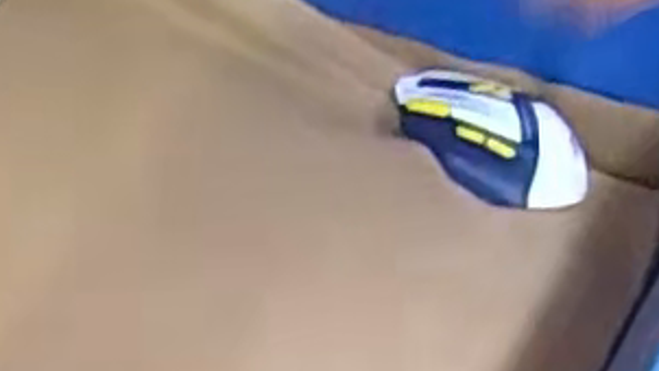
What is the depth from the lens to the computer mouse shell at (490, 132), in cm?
73.2
